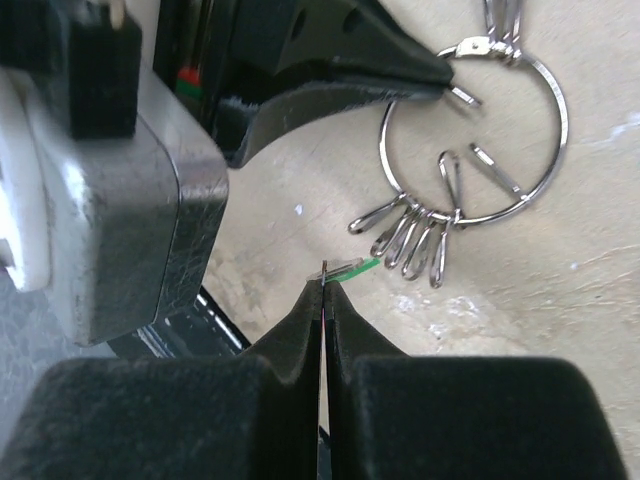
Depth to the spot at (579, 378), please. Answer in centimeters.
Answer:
3.4 cm
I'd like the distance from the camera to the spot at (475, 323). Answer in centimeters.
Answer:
20.1 cm
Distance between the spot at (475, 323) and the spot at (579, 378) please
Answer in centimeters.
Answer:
17.8 cm
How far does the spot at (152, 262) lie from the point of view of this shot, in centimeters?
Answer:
6.4 cm
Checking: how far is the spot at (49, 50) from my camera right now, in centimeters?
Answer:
4.7 cm
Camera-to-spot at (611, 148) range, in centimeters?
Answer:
16.3 cm
